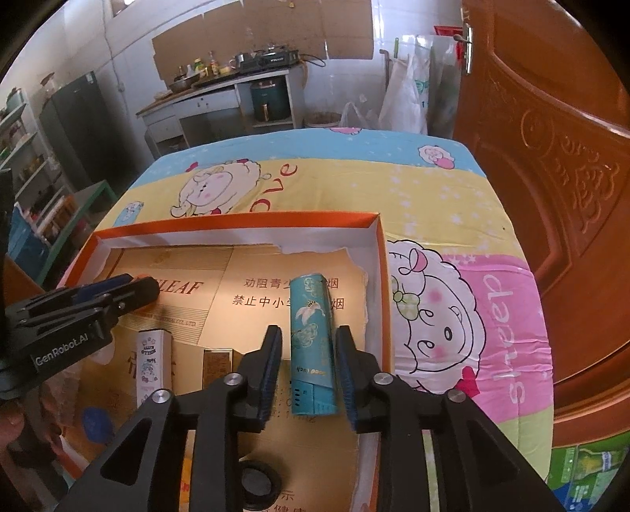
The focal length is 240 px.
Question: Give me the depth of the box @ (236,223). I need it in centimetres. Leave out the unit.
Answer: 16.6

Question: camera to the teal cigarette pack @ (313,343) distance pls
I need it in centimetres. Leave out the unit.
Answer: 12.0

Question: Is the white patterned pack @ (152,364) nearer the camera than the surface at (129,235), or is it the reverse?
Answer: white patterned pack @ (152,364)

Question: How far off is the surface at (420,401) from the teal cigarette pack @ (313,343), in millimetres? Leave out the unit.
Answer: 65

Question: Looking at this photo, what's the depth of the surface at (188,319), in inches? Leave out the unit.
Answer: 5.8

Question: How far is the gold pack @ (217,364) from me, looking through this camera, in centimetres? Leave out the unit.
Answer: 10.9

